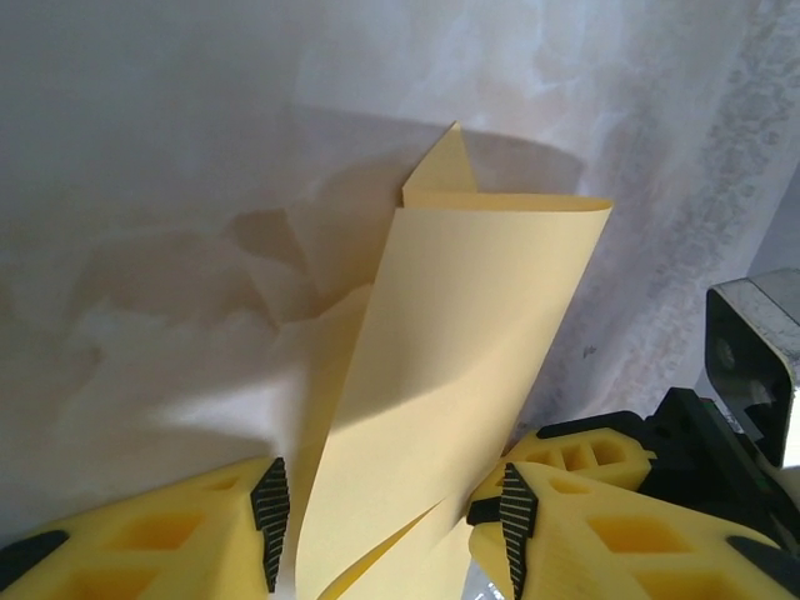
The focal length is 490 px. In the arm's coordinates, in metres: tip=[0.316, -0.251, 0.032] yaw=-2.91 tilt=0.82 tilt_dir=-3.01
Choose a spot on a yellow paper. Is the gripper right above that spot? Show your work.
Yellow paper: at (465, 309)
Where the gripper would land: (337, 438)
Gap right in the image ≈ 0.041 m
Gap up in the image ≈ 0.014 m
Image right, in the arm's axes = (cos(yaw), sin(yaw)) = (cos(-2.91), sin(-2.91)) = (-0.973, -0.230)
Image up, in the arm's axes = (-sin(yaw), cos(yaw)) = (0.230, -0.973)
Move = gap right · image right + gap up · image up = 0.041 · (-0.973, -0.230) + 0.014 · (0.230, -0.973) = (-0.037, -0.023) m
Goal = tip + move = (0.316, -0.251) + (-0.037, -0.023) = (0.279, -0.274) m
Length of the move = √((-0.037)² + (-0.023)²) = 0.044 m
Lined up (within 0.02 m)? 0.044 ≥ 0.02, so no
